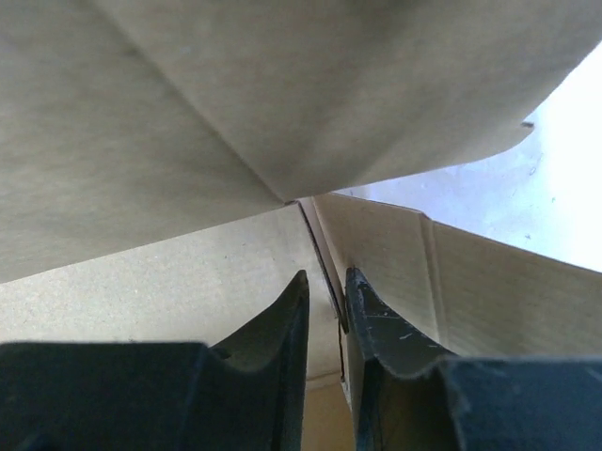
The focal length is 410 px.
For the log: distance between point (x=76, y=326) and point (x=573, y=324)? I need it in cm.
I'd say 17.5 centimetres.
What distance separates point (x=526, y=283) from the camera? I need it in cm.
It's 8.8 centimetres away.
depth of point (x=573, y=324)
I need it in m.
That's 0.082 metres.
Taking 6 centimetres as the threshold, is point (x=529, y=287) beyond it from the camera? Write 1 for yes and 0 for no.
1
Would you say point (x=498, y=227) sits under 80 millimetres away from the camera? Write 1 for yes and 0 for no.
0
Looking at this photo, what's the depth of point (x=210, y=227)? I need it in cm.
I'd say 15.8 centimetres.
